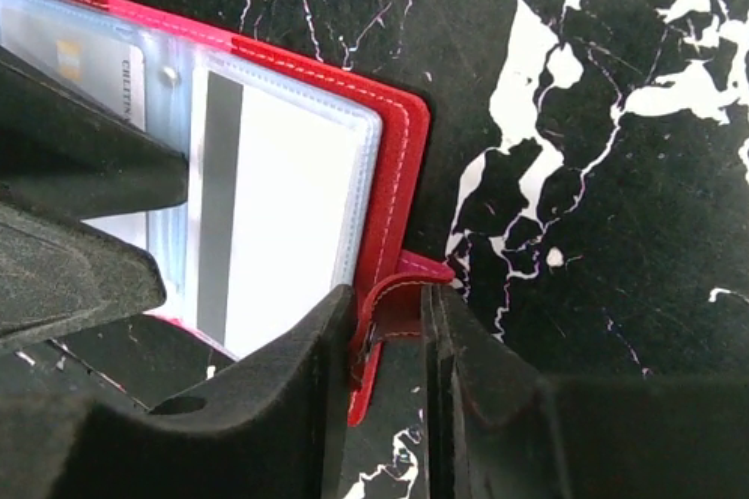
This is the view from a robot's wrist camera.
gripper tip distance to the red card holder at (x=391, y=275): 5 millimetres
